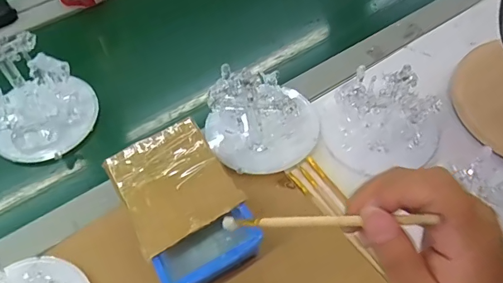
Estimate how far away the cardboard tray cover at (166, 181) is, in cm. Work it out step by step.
Edge pixels: (143, 255), (244, 193)
Actual size ≈ 11.4 cm
Size in pixels = √((244 - 143)² + (255 - 193)²) = 119 px
Focal length ≈ 430 px
Depth = focal length × actual size / size in pixels = 430 × 11.4 / 119 = 41.2 cm
